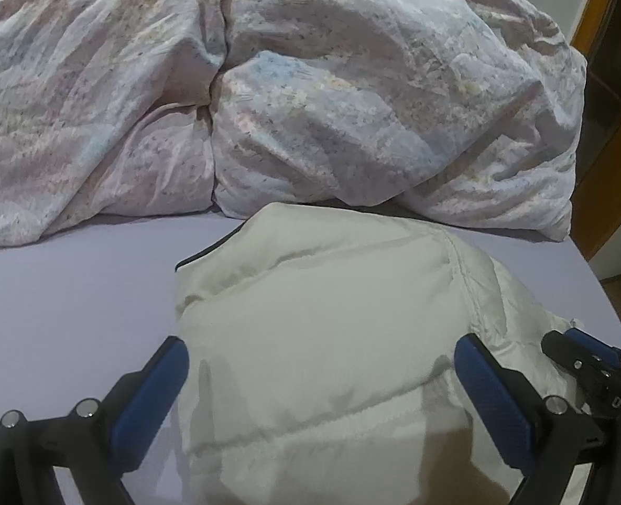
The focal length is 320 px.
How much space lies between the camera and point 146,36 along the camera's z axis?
0.231 metres

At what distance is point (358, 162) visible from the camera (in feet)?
1.071

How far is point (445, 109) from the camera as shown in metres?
0.298

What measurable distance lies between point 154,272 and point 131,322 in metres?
0.056

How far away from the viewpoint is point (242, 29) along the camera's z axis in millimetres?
259

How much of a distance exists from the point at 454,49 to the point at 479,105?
0.225ft

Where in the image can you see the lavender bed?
(37, 307)

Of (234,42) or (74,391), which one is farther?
(234,42)

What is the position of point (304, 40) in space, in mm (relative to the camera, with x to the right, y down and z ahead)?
(-8, -212, 274)

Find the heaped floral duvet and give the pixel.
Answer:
(273,92)

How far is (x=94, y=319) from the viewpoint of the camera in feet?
0.698

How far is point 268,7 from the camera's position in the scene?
0.809 ft

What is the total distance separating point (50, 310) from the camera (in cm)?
20.6

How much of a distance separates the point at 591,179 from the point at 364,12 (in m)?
1.538

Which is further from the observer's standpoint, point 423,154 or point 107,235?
point 423,154

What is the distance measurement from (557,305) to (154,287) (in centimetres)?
49.1

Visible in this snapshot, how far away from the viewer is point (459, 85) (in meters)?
0.280

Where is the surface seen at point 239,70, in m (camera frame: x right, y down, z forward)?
(-0.074, -0.185, 0.286)

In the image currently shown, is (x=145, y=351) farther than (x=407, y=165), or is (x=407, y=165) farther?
(x=407, y=165)
